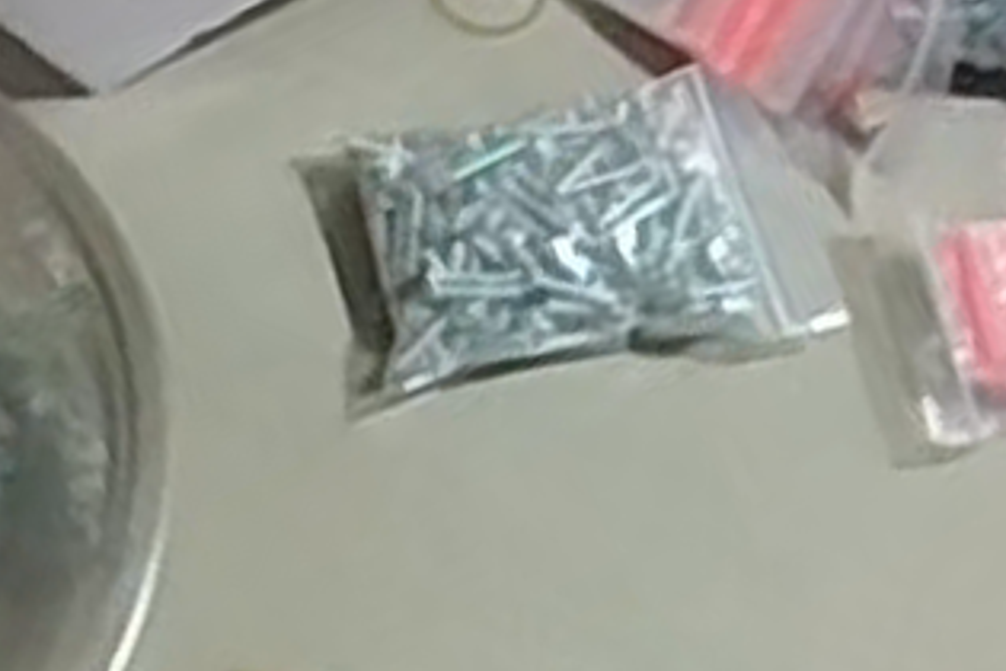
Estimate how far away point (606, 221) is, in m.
0.625
